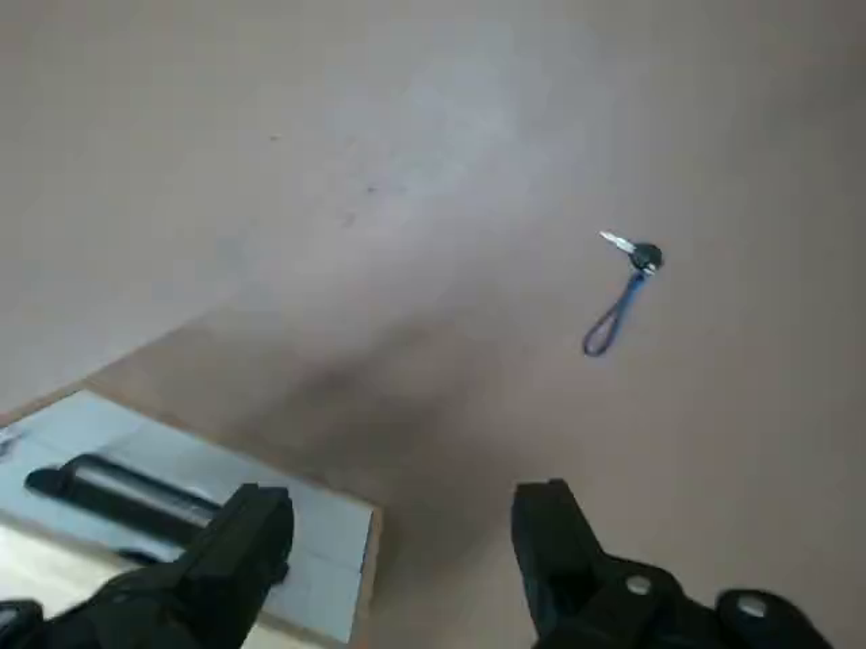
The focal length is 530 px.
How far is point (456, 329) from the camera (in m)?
0.535
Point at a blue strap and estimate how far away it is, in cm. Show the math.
Position in the image: (605, 330)
Opposite edges: (587, 355), (646, 276)
Size in pixels = sqrt((646 - 587)^2 + (355 - 276)^2) = 99 px
Real size: about 10.0 cm
Depth = focal length * real size / size in pixels = 530 * 10.0 / 99 = 53.5 cm
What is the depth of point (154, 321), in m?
0.525
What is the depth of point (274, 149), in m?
0.493
